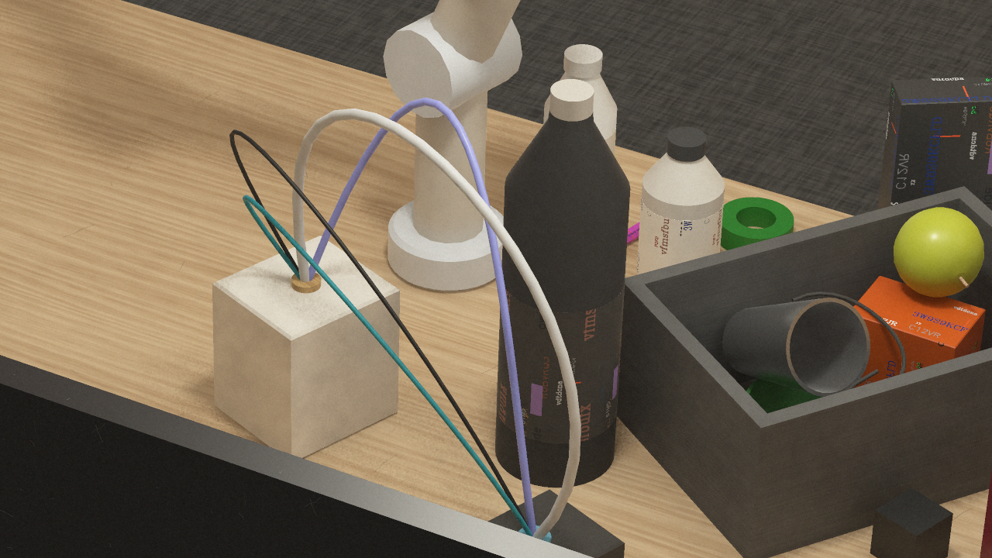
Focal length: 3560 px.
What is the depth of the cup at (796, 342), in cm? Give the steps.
True span ~ 6.5 cm
Edges: (791, 302), (802, 390)
Span in pixels = sqrt((802 - 791)**2 + (390 - 302)**2) = 89 px
Distance from the camera = focal length * true span / span in pixels = 3560 * 6.5 / 89 = 260.0 cm
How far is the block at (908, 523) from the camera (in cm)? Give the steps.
True span ~ 5.4 cm
Edges: (873, 523), (951, 523)
Span in pixels = 951 - 873 = 78 px
Distance from the camera = focal length * true span / span in pixels = 3560 * 5.4 / 78 = 246.5 cm
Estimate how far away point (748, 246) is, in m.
2.64
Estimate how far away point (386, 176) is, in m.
2.92
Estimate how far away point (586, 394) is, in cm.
254.3
